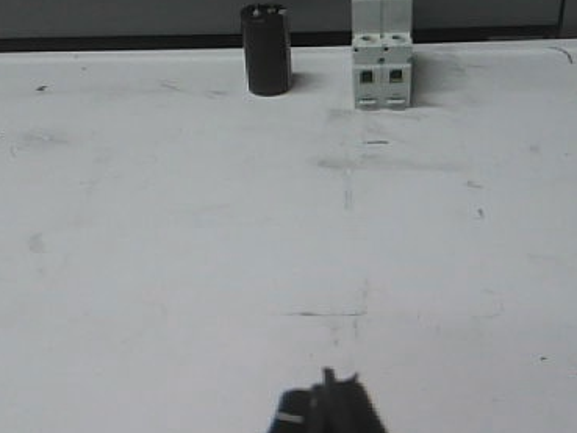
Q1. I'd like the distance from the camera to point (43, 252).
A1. 38.8 centimeters

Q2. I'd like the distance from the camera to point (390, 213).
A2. 39.3 centimeters

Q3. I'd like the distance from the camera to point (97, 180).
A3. 43.8 centimeters

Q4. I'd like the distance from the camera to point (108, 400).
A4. 30.5 centimeters

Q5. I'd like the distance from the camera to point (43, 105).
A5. 51.4 centimeters

